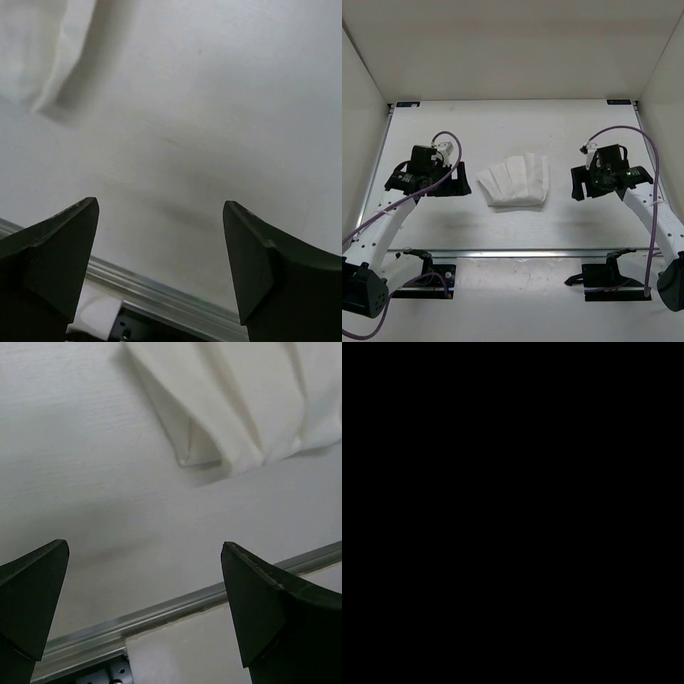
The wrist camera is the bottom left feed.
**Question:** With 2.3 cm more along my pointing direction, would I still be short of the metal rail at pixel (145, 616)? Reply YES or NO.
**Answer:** YES

